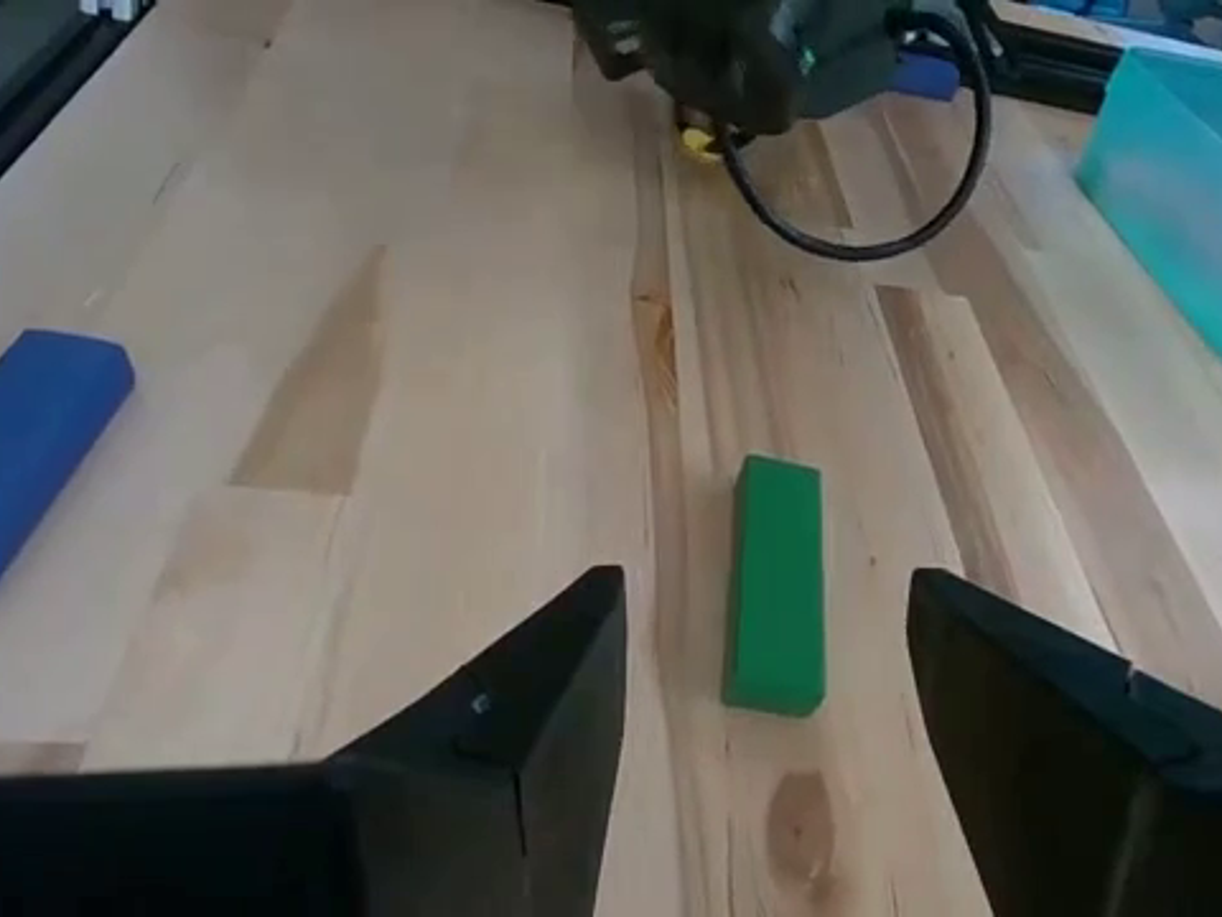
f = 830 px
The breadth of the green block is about 1.0 in.
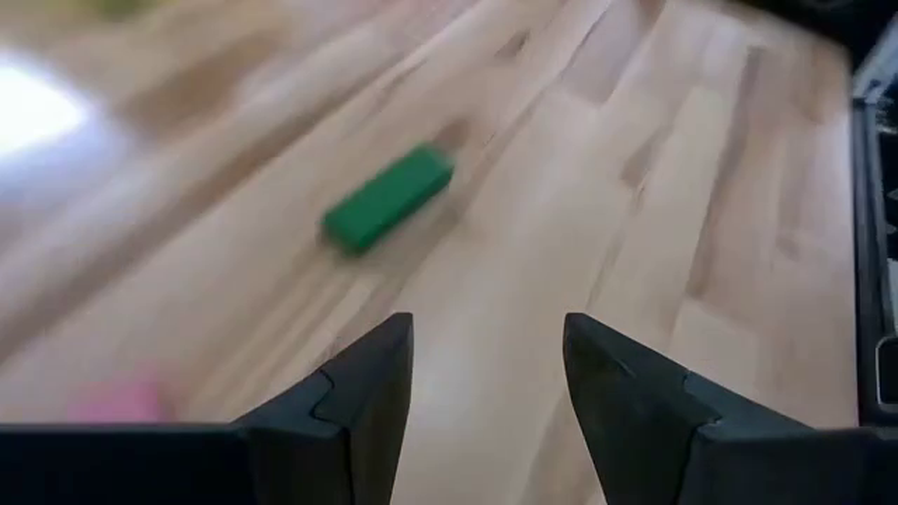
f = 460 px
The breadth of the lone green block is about 1.0 in.
